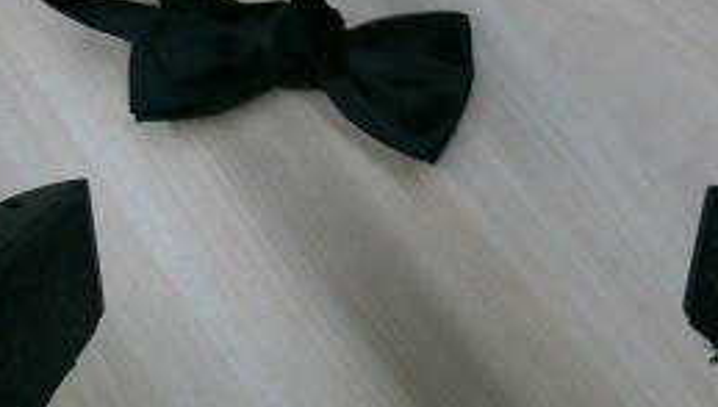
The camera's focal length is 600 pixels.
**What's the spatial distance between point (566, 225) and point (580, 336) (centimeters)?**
roughly 3.0 centimeters

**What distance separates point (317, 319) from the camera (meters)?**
roughly 0.173 meters

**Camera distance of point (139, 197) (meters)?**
roughly 0.181 meters

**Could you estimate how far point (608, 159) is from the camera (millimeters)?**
roughly 174 millimeters

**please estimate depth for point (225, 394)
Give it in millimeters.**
roughly 173 millimeters

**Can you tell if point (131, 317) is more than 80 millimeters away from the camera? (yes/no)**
yes

